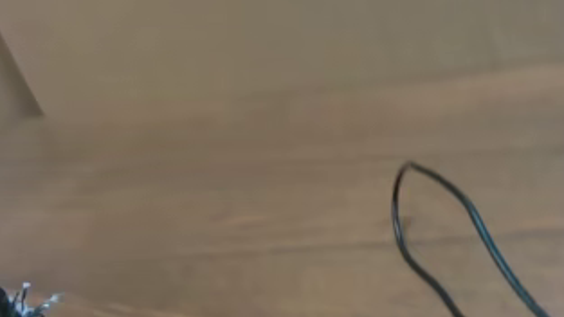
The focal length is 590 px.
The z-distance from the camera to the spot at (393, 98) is 65.4cm.
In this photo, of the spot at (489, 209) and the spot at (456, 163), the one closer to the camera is the spot at (489, 209).
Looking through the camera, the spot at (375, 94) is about 67.6cm away.
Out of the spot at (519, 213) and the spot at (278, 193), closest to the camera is the spot at (519, 213).
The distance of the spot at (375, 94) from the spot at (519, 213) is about 28.6cm.
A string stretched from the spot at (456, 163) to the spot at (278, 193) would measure 17.0cm.
